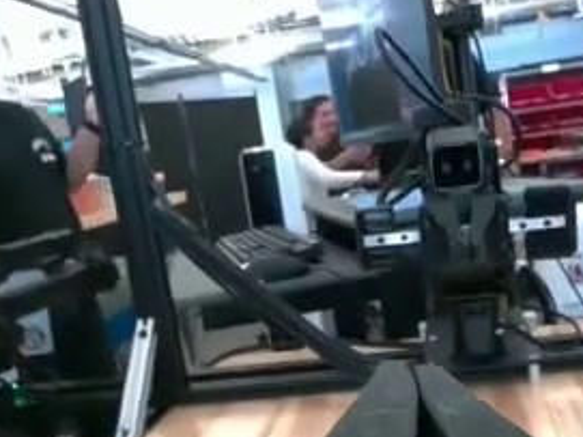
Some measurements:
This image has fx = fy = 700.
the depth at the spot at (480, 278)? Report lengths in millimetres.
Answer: 762
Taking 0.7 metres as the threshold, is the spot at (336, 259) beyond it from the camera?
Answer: yes
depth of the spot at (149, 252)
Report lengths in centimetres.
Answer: 81.3
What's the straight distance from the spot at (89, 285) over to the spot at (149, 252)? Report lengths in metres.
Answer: 0.179
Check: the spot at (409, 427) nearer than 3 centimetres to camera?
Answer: no
